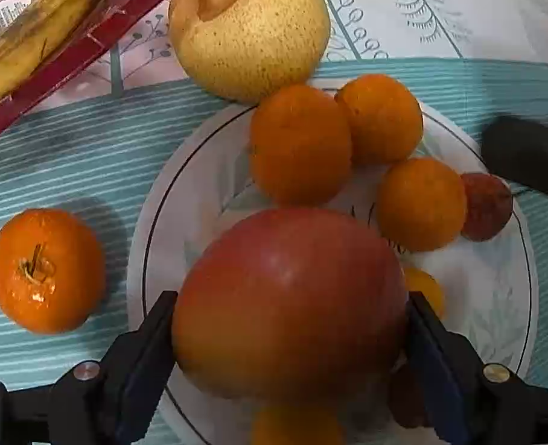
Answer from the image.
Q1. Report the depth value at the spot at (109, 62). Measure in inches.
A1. The spot at (109, 62) sits about 6.4 in away.

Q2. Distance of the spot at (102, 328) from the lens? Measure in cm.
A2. Depth: 13.1 cm.

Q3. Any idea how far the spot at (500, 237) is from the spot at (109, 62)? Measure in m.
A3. Straight line: 0.224 m.

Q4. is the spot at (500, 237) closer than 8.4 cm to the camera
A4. no

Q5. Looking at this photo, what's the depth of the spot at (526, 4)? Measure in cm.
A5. Estimated at 25.5 cm.

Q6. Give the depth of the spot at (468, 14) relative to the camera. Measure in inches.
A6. The spot at (468, 14) sits about 8.8 in away.

